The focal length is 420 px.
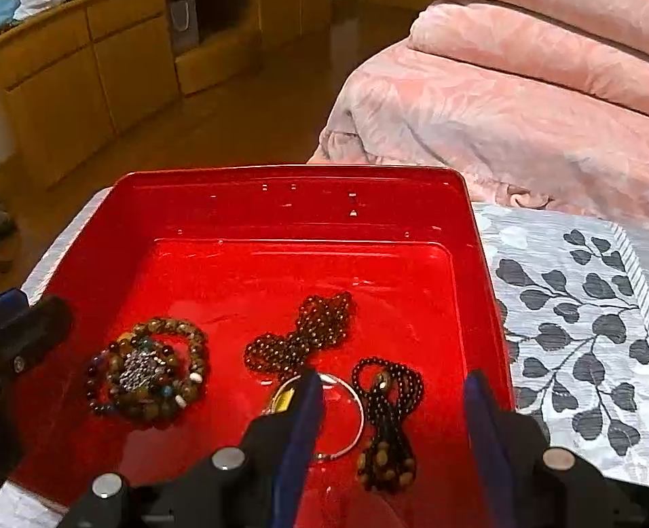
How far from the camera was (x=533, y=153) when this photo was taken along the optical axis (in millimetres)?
574

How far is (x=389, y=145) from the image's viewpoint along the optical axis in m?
0.69

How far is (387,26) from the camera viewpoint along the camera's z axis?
8.542ft

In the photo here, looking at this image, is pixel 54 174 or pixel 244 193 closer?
pixel 244 193

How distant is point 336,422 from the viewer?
0.696ft

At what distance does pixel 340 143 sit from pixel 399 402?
60.8 cm

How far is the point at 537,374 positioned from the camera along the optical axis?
8.65 inches

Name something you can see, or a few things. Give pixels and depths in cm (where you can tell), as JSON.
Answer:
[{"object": "tray", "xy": [290, 215], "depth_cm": 30.2}, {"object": "grey-white cloth", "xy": [582, 324], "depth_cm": 24.0}, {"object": "dark bead strand", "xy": [388, 426]}]

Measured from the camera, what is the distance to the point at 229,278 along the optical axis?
0.30m

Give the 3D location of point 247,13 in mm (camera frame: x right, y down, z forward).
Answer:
(-454, -1305, 1899)

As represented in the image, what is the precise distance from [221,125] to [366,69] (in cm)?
98.0

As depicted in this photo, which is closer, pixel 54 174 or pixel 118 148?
pixel 54 174

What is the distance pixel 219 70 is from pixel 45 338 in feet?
6.43

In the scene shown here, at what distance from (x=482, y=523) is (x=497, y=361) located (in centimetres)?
8.4

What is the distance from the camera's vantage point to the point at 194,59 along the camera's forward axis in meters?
1.66

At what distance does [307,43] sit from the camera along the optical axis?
7.654ft

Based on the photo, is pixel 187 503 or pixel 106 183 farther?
pixel 106 183

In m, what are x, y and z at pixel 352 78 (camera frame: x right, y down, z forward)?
(0.042, -0.339, 0.712)
